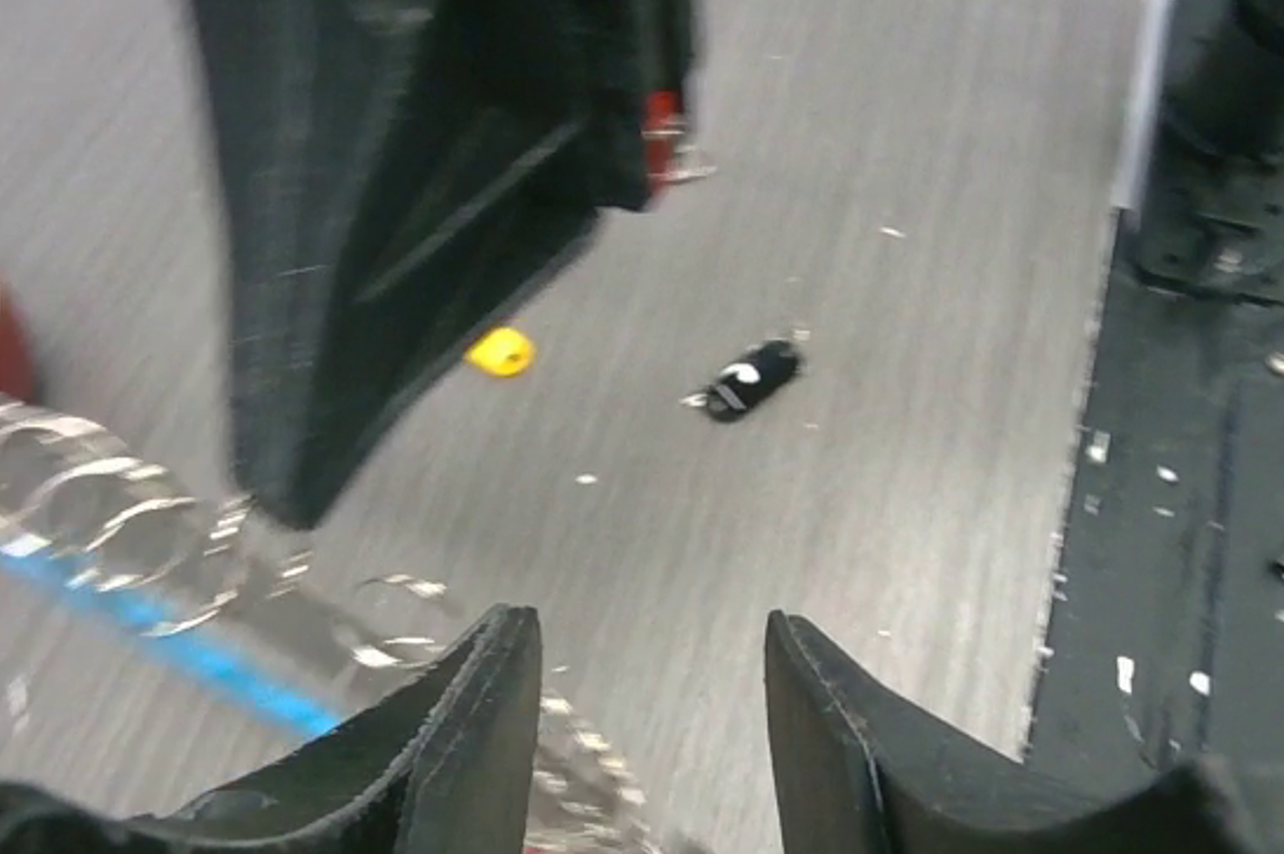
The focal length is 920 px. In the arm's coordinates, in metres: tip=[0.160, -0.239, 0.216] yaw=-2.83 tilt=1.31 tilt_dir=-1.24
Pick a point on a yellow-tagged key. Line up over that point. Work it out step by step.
Yellow-tagged key: at (505, 357)
Going straight down, the gripper lands at: (694, 800)
Gap right in the picture ≈ -0.080 m
Gap up in the picture ≈ 0.189 m
Picture right, in the arm's axes = (cos(yaw), sin(yaw)) = (cos(-2.83), sin(-2.83)) = (-0.952, -0.307)
Picture up, in the arm's axes = (-sin(yaw), cos(yaw)) = (0.307, -0.952)
Move = gap right * picture right + gap up * picture up = -0.080 * (-0.952, -0.307) + 0.189 * (0.307, -0.952) = (0.134, -0.155) m
New position = tip + move = (0.160, -0.239) + (0.134, -0.155) = (0.294, -0.394) m
Distance to move = sqrt(0.134^2 + (-0.155)^2) = 0.205 m
Lined up to begin with (within 0.02 m)? 0.205 >= 0.02, so no
